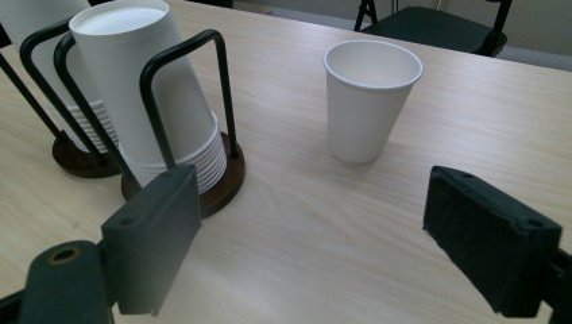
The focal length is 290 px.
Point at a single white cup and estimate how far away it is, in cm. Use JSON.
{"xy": [370, 97], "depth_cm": 20.9}
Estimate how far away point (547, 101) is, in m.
0.334
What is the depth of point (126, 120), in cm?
18.4
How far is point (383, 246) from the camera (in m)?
0.217
